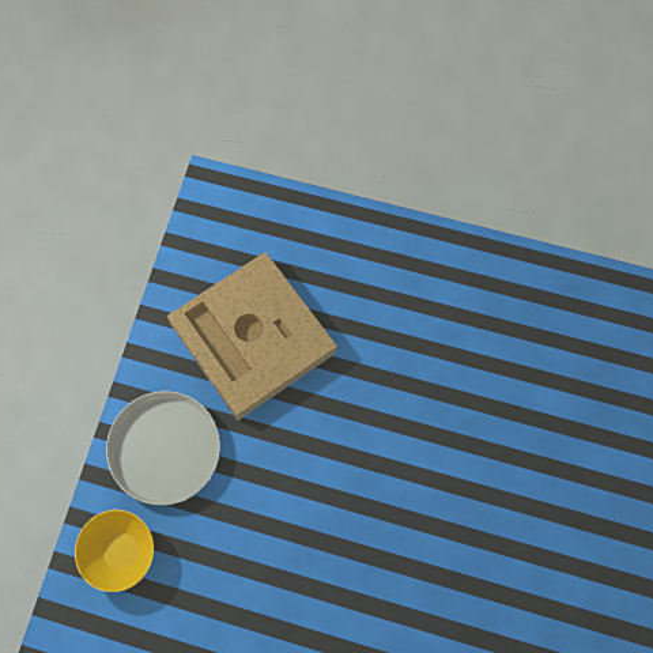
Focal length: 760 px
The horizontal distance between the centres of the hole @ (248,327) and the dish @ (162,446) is 0.177 m.
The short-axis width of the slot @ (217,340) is 0.028 m.
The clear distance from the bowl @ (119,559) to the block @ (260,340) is 0.161 m.
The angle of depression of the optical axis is 72 deg.
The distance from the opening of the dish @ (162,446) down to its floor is 0.021 m.
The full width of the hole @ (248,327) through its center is 0.036 m.
